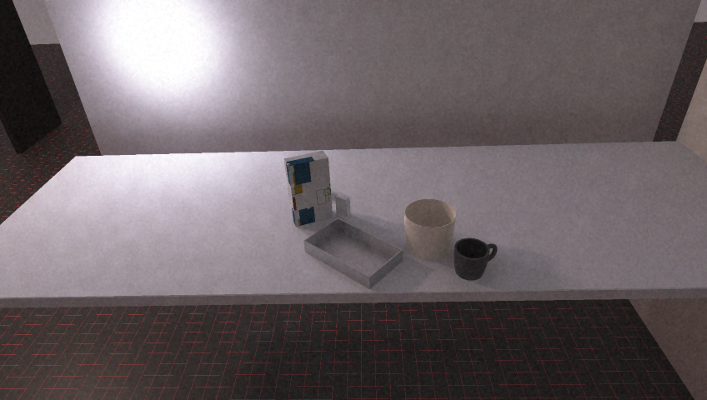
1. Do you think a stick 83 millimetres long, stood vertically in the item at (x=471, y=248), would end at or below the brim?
no
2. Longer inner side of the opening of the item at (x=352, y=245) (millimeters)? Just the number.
186
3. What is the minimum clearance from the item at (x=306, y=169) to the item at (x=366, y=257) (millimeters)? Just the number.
50
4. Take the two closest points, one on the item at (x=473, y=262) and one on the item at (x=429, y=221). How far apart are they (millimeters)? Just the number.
26
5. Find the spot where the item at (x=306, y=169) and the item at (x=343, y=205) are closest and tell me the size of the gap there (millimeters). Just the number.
15
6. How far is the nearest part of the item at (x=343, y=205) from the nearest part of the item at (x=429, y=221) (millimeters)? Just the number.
168
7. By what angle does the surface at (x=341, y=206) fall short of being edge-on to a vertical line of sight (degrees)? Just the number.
0
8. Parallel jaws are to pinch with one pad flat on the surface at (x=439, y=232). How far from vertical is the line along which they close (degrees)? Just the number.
89
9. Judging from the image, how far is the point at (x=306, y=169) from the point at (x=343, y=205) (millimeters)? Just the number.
146
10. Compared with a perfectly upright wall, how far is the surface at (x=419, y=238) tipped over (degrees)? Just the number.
2
